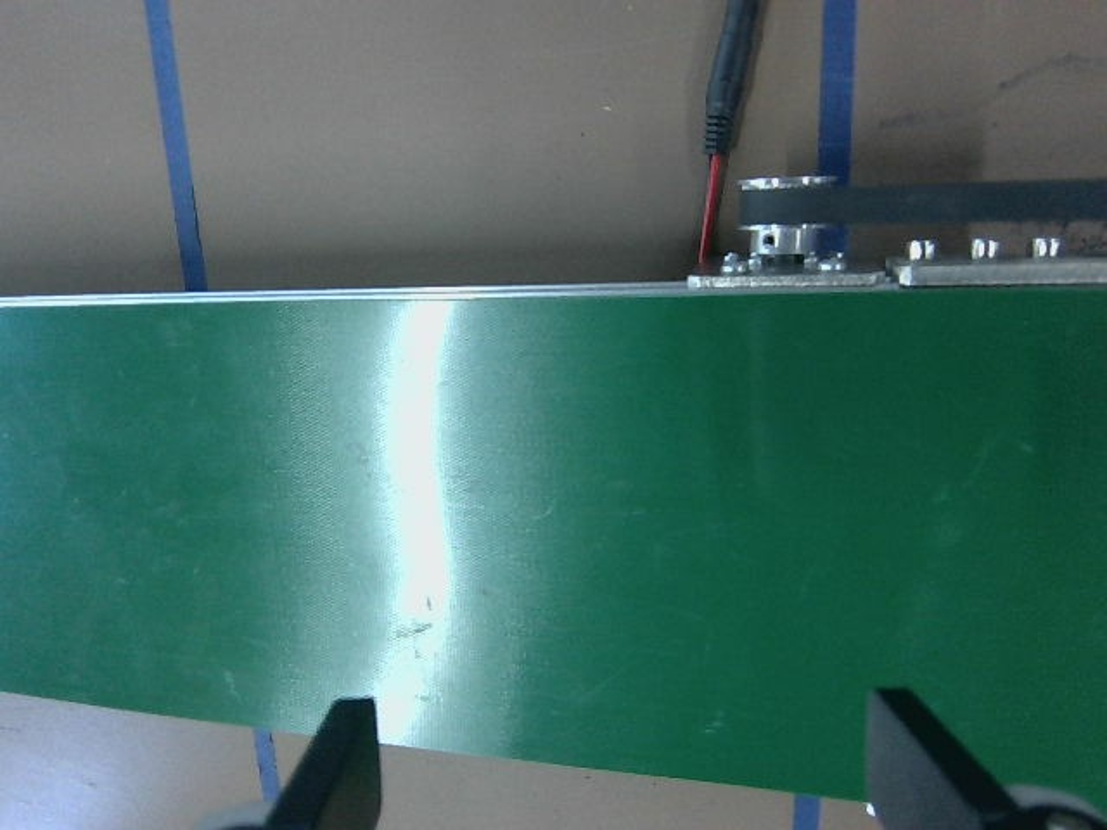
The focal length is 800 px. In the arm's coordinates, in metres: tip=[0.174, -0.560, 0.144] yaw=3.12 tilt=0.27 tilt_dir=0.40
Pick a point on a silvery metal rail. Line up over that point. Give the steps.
Silvery metal rail: pixel (345, 294)
Where the gripper would land: (661, 571)
Offset right in the picture ≈ -0.092 m
Offset up in the picture ≈ 0.079 m
Picture right, in the arm's axes = (cos(yaw), sin(yaw)) = (cos(3.12), sin(3.12)) = (-1.000, 0.022)
Picture up, in the arm's axes = (-sin(yaw), cos(yaw)) = (-0.022, -1.000)
Move = offset right · picture right + offset up · picture up = -0.092 · (-1.000, 0.022) + 0.079 · (-0.022, -1.000) = (0.090, -0.081) m
Goal = tip + move = (0.174, -0.560) + (0.090, -0.081) = (0.264, -0.641) m
Distance to move = √(0.090² + (-0.081)²) = 0.121 m
Already lined up (within 0.02 m)? 0.121 ≥ 0.02, so no
